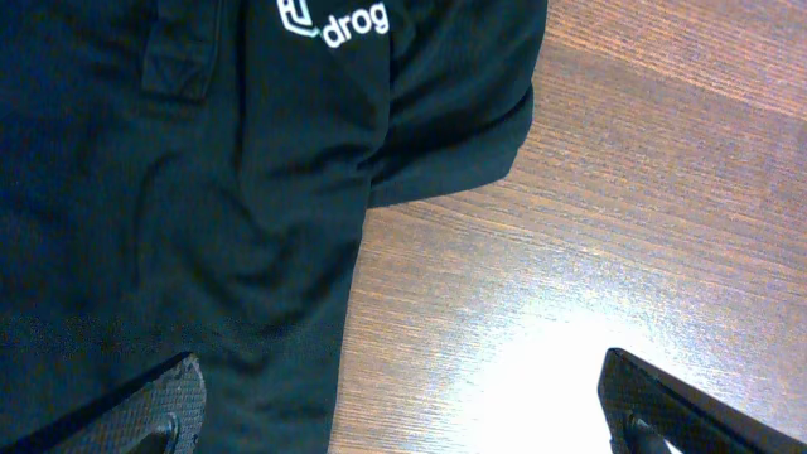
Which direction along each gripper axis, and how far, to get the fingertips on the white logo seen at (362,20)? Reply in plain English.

To get to the white logo seen at (362,20): 2 centimeters left, 7 centimeters up and 12 centimeters forward.

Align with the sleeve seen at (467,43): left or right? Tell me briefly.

Looks like right.

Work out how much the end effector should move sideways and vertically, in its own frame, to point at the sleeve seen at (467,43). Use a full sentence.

It's 3 centimeters right and 7 centimeters up in the gripper's frame.

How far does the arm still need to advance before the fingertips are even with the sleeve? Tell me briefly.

I'd say 13 centimeters.

